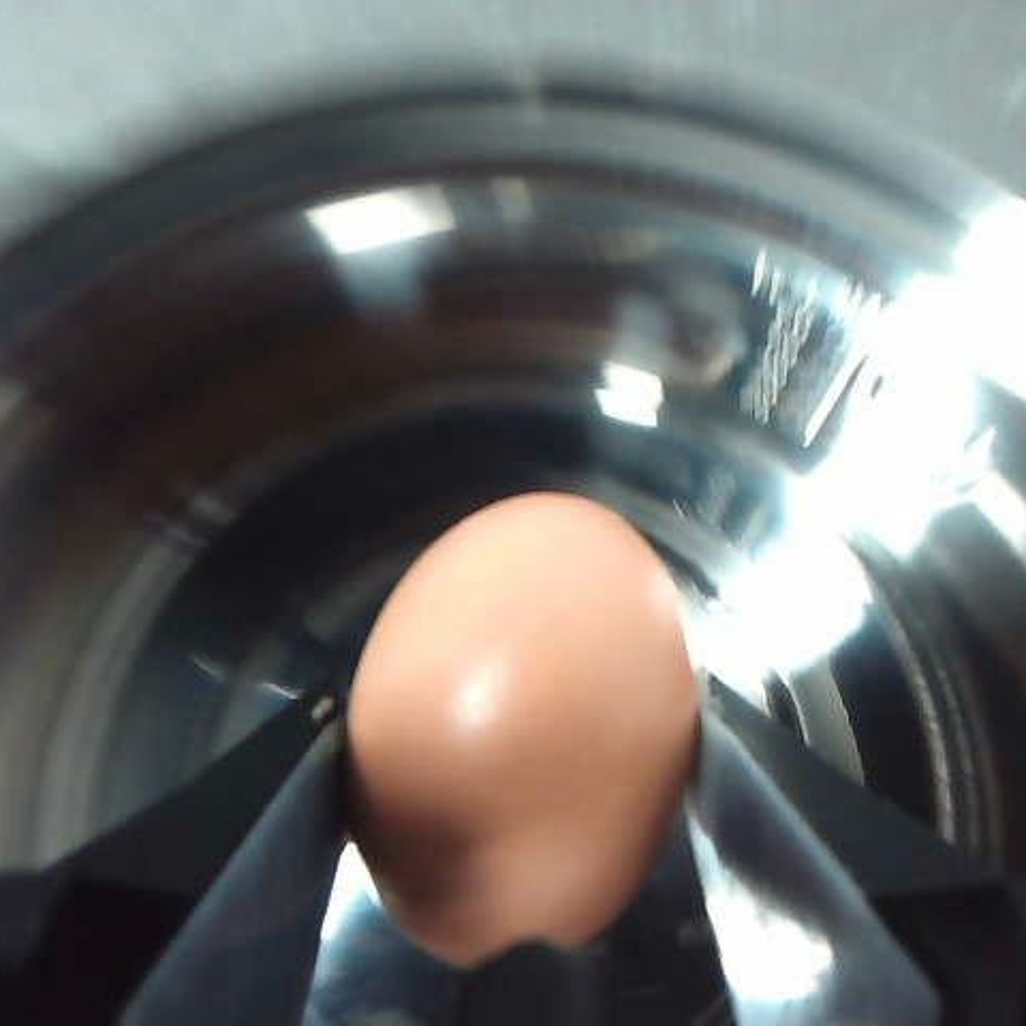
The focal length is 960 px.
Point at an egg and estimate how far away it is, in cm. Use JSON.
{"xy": [524, 710], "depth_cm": 9.8}
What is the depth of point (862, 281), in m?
0.168
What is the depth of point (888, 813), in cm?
9.3
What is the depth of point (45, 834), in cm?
19.4
